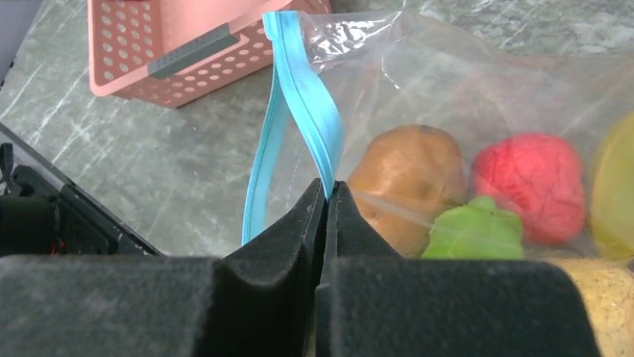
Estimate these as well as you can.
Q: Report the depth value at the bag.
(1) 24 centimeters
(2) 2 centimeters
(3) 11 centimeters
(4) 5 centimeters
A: 1
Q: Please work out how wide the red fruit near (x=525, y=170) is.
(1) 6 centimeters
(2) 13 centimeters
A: 1
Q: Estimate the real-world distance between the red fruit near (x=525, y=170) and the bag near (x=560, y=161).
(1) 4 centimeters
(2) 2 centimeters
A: 2
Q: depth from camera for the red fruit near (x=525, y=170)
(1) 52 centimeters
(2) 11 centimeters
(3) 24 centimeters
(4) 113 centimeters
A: 3
